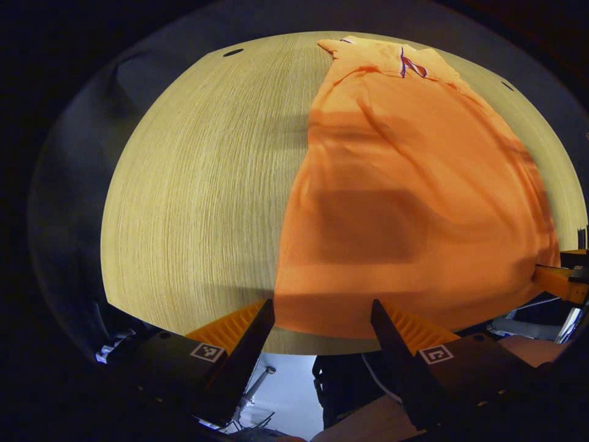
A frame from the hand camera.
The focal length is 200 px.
is the pale wooden table near (200,184) nearer to camera compared to the surface at (329,245)
(yes/no)
Answer:
no
How far apart, point to point, are the surface at (304,111) and the surface at (249,142), in centimetres? Leave out the unit.
Answer:
7.0
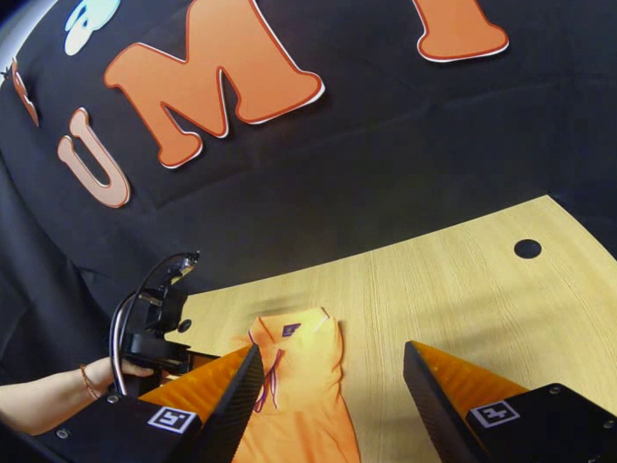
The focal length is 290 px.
How far apart, point to point, are the wall near (375,145) and the surface at (526,84), in centimetres? Leave out the unit.
Answer:
31.5
